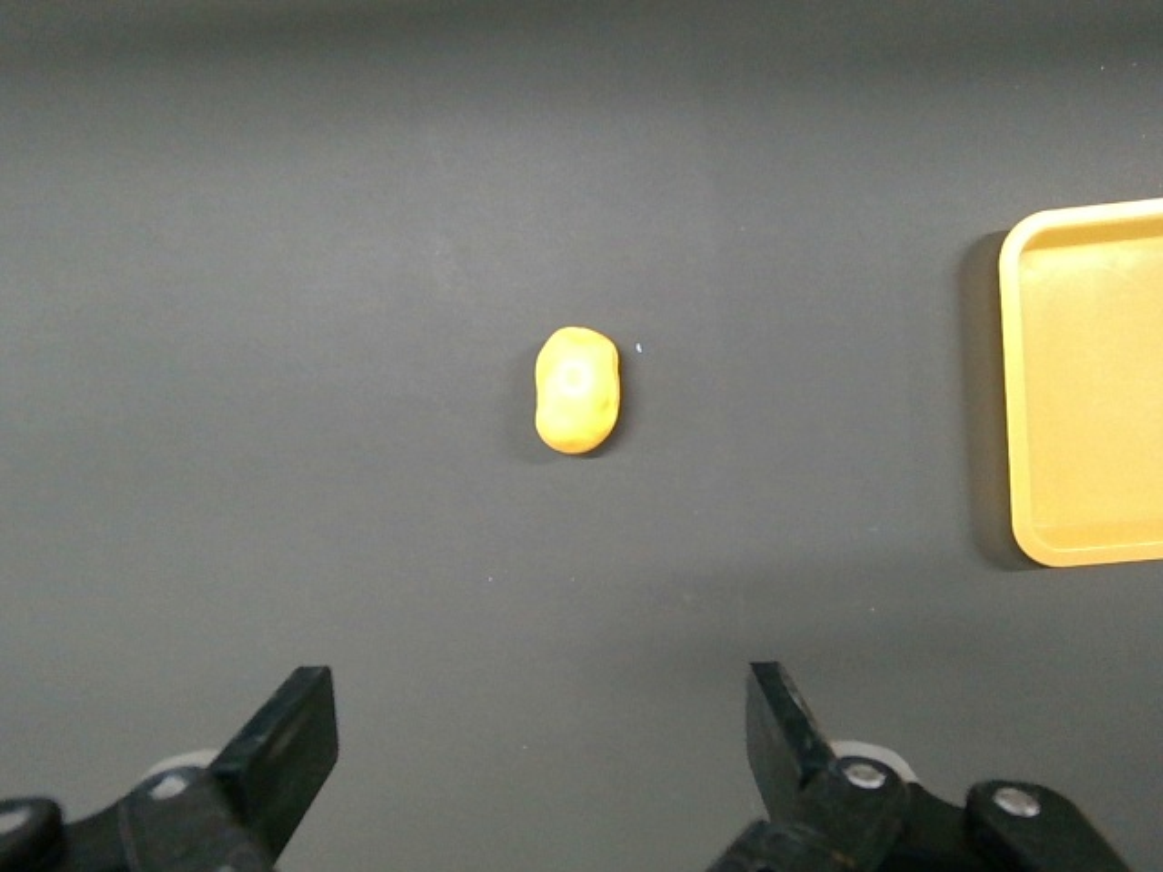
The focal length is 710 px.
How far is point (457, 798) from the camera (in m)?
0.585
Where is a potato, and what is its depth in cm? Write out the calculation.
Position in the image: (578, 387)
Opposite edges: (577, 327), (577, 455)
Apparent span = 455 - 327 = 128 px
Real span: about 9.3 cm
Distance from the camera = focal length * real span / apparent span = 710 * 9.3 / 128 = 51.6 cm
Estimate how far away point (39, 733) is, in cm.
59.6
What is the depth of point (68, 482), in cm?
57.8
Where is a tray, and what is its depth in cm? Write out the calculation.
Position in the image: (1083, 380)
Opposite edges: (1080, 208), (1080, 564)
Apparent span = 564 - 208 = 356 px
Real span: about 26.1 cm
Distance from the camera = focal length * real span / apparent span = 710 * 26.1 / 356 = 52.1 cm
